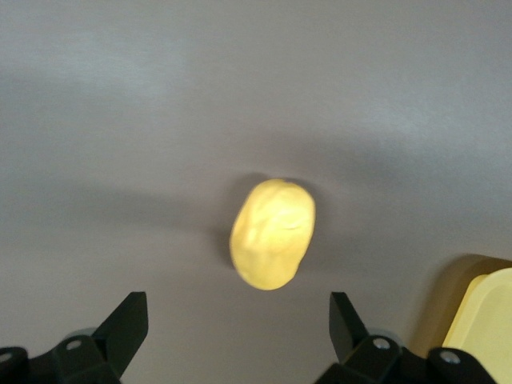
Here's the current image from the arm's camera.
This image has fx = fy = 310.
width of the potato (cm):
6.2
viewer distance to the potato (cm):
22.8
